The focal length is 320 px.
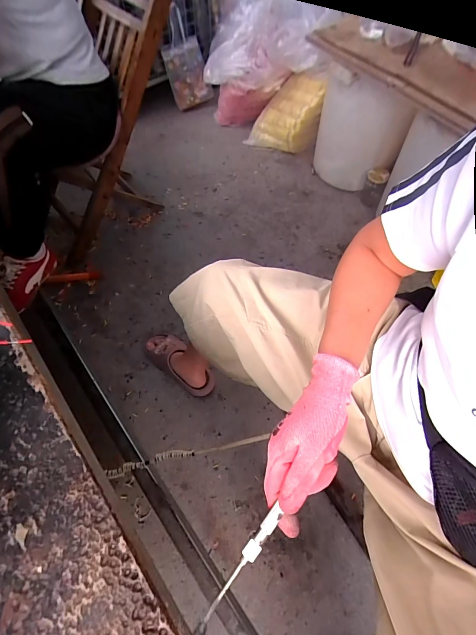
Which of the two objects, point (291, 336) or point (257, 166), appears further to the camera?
point (257, 166)

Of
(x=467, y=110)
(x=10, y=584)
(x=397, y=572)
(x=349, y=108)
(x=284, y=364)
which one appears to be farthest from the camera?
(x=349, y=108)

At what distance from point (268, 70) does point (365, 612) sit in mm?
1604

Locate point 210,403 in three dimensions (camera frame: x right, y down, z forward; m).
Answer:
(-0.077, 0.244, 0.921)

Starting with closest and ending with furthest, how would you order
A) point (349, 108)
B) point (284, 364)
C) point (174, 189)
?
point (284, 364)
point (349, 108)
point (174, 189)

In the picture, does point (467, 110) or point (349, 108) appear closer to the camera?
point (467, 110)

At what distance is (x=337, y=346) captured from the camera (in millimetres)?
332

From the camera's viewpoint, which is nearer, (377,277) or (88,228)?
(377,277)

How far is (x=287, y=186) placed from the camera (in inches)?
52.02

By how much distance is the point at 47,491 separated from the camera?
0.334 metres

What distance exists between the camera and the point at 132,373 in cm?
96.1

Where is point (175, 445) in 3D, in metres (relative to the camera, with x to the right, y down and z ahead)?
(-0.167, 0.343, 0.869)

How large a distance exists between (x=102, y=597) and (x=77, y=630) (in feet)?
0.094

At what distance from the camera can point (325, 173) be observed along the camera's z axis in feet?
4.232

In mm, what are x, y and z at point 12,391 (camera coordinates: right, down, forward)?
(-269, 88, 386)

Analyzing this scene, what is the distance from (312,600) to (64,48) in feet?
4.371

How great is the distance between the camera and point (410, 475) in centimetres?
39.6

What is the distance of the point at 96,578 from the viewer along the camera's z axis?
299mm

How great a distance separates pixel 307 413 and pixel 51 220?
1.230 metres

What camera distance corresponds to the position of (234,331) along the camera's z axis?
0.566 m

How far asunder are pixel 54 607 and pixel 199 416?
619 millimetres

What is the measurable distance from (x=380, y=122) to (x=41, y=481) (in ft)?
4.322

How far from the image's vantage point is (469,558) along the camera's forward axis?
320 millimetres
